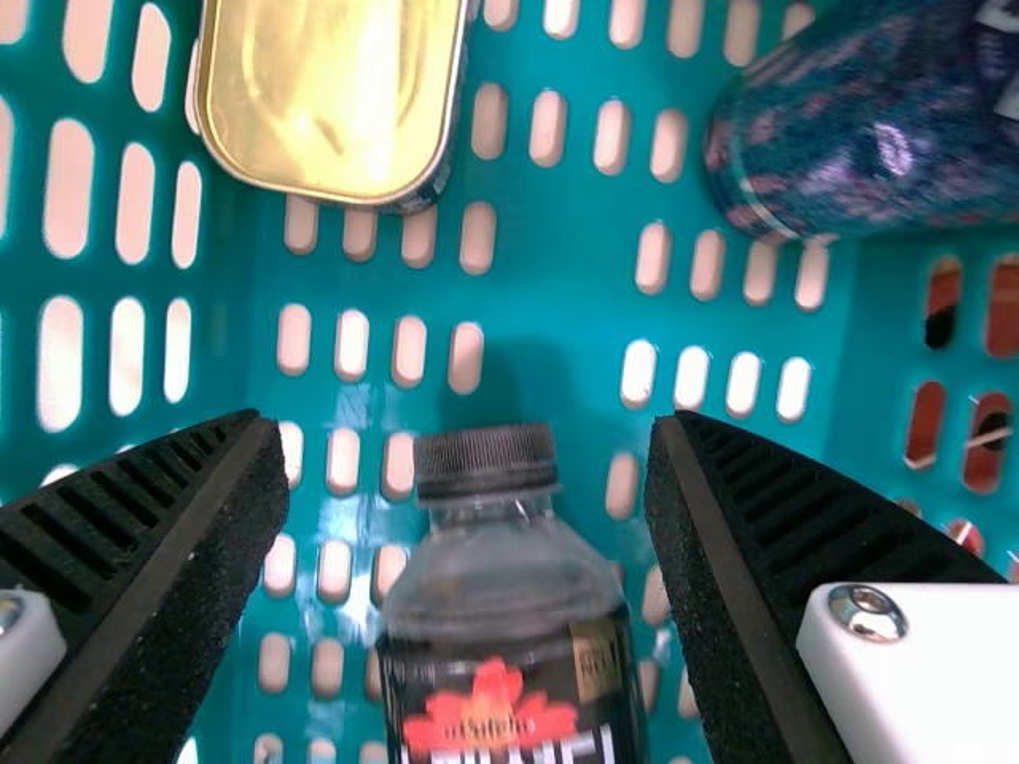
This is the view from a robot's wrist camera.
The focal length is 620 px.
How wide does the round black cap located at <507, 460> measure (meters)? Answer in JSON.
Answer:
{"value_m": 0.017}
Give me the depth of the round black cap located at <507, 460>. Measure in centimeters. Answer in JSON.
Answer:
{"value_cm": 15.7}
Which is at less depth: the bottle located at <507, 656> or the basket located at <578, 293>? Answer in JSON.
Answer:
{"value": "bottle"}
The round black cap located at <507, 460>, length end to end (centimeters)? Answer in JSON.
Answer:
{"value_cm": 3.7}
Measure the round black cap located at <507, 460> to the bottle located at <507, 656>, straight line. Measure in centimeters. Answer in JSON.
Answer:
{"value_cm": 4.5}
